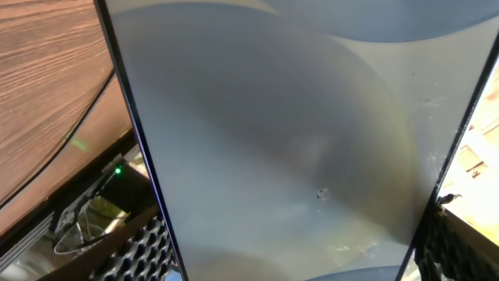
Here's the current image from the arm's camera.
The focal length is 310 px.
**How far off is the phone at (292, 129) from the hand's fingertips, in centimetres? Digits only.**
3.8

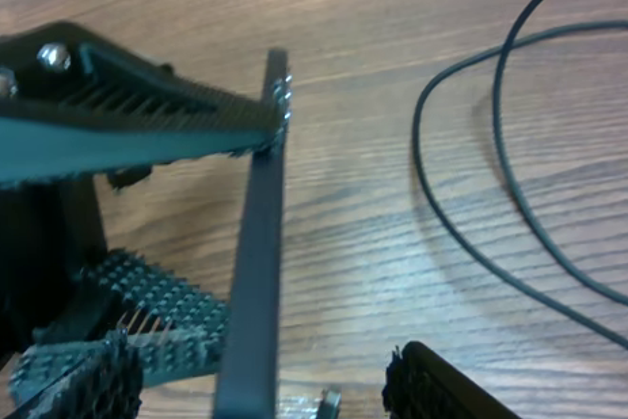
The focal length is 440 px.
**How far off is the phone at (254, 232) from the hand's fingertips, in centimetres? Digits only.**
3.2

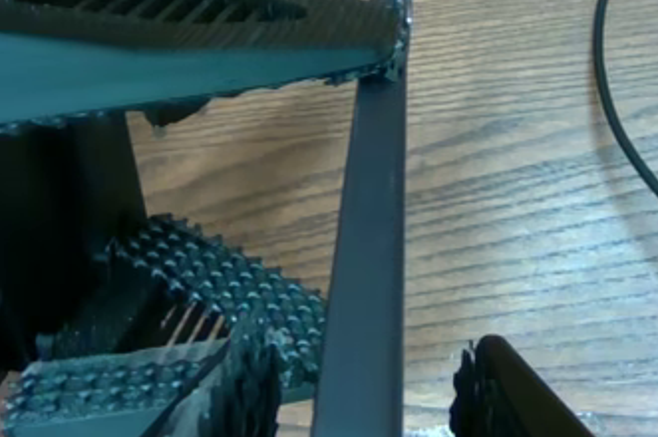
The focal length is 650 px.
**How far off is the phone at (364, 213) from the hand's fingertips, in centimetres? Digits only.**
2.6

